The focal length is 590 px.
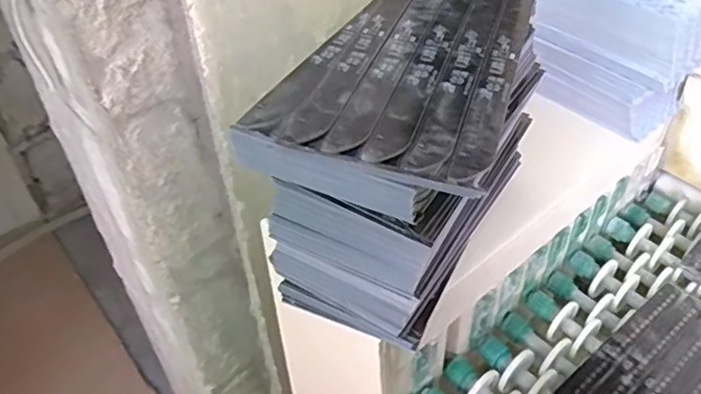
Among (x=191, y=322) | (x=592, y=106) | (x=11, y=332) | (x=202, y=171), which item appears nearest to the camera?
(x=592, y=106)

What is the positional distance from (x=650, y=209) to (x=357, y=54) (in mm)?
473

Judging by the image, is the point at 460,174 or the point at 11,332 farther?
the point at 11,332

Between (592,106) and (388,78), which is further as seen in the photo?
(592,106)

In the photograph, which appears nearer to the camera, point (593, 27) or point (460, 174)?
point (460, 174)

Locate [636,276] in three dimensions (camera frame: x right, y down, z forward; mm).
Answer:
(274, 76, 549)

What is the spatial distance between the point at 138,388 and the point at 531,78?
1906 millimetres

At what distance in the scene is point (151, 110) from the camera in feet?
2.162

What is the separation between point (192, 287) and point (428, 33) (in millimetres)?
630

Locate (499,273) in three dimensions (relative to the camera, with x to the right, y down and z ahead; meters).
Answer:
(0.123, 0.062, 0.476)

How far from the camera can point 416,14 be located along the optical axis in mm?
365

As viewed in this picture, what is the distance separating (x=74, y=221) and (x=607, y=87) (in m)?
2.060

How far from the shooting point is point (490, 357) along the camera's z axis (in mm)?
506

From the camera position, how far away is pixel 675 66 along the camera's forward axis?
482 millimetres

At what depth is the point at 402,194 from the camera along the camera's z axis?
0.845ft

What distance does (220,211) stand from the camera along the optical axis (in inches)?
32.62

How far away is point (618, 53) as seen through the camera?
0.510 meters

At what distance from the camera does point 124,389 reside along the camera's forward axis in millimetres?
1978

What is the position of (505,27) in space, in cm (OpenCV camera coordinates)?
(9.6, -10.5, 34.9)

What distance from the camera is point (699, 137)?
573mm

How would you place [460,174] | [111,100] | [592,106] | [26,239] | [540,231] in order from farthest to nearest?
1. [26,239]
2. [111,100]
3. [592,106]
4. [540,231]
5. [460,174]

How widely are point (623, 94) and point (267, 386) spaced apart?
88.5 cm

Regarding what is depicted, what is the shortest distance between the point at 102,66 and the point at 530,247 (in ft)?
1.483
